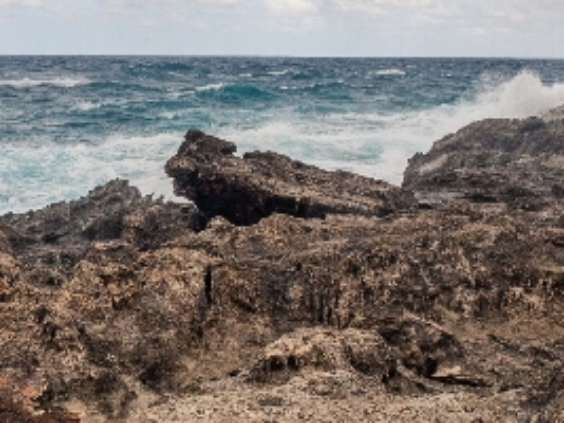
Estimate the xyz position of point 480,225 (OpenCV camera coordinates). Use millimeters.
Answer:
(1495, 98, 7367)

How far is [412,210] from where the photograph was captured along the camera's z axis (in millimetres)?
9912

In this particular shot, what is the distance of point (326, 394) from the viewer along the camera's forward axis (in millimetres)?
4766

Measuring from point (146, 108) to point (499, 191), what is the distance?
32.4 m

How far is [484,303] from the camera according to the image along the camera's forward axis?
666cm

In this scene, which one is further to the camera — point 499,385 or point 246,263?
point 246,263

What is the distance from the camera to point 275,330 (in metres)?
6.26

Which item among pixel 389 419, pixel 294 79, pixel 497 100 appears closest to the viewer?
pixel 389 419

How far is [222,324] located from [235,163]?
210 inches

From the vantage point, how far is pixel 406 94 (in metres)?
53.5

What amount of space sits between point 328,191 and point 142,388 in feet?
18.9

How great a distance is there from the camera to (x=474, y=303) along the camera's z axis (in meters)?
6.65

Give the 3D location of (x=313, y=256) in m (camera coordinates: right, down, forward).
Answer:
(0.22, 0.32, 6.89)

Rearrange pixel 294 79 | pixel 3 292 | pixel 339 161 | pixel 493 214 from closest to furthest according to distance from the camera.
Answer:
pixel 3 292 < pixel 493 214 < pixel 339 161 < pixel 294 79

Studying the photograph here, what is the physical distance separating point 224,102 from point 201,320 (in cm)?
4125

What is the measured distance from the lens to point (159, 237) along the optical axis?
31.1 ft

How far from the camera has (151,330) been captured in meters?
5.75

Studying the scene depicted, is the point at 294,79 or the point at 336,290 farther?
the point at 294,79

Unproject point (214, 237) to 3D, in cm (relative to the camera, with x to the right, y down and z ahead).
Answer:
(-55, 21, 757)

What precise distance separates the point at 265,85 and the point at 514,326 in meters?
53.2

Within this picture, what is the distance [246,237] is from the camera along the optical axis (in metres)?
7.55

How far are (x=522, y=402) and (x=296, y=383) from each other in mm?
1155

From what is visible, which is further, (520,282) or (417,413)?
(520,282)
